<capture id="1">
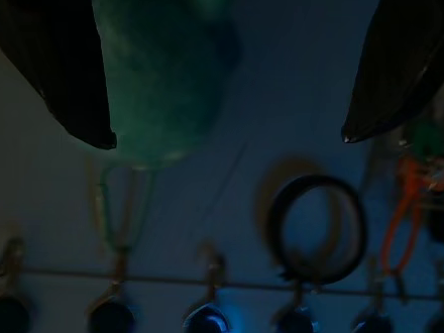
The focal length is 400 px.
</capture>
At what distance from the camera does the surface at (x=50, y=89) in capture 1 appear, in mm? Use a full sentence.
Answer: The surface at (x=50, y=89) in capture 1 is at a depth of 79 millimetres.
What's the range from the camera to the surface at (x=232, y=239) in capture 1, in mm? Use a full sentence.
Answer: Relative to the camera, the surface at (x=232, y=239) in capture 1 sits at a depth of 196 millimetres.
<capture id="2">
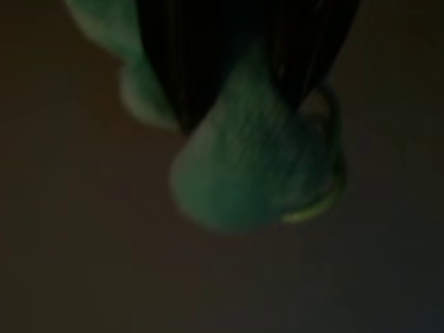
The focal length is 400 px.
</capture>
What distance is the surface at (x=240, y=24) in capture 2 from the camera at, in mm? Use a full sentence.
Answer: The scene depth at the surface at (x=240, y=24) in capture 2 is 83 millimetres.
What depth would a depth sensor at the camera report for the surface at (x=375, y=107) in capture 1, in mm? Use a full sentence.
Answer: The surface at (x=375, y=107) in capture 1 has a depth from the camera of 98 millimetres.
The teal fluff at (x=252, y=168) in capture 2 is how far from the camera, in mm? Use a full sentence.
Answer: The picture puts the teal fluff at (x=252, y=168) in capture 2 at a depth of 81 millimetres.
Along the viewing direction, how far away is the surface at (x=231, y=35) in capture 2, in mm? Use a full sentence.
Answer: Measured from the camera, the surface at (x=231, y=35) in capture 2 is 83 millimetres away.
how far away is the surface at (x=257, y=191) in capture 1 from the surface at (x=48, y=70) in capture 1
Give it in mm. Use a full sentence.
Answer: Taking depth into account, the surface at (x=48, y=70) in capture 1 and the surface at (x=257, y=191) in capture 1 are 136 millimetres apart.
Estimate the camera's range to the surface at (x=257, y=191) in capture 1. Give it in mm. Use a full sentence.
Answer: The scene depth at the surface at (x=257, y=191) in capture 1 is 198 millimetres.
